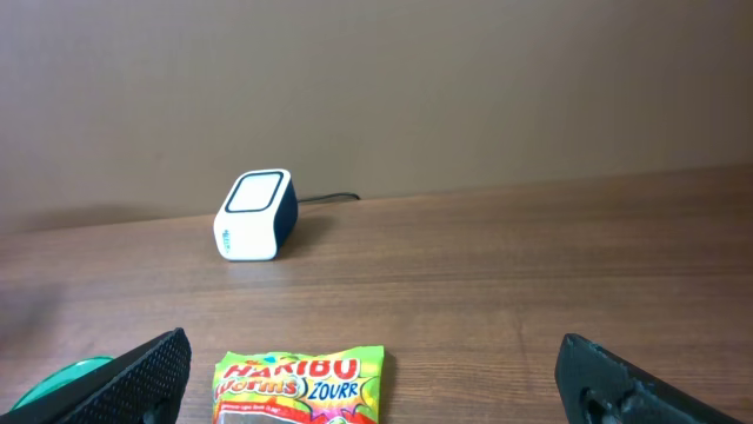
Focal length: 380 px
How big a vertical shift, in the end effector's frame, aims the gripper at the packet (inches)? Number only. Positive means down.

6.3

What is the forward (approach-axis) distance from the jaw tips to the packet (inches)? Number only.

5.0

Which direction, left or right, aligns the end effector with the packet?

left

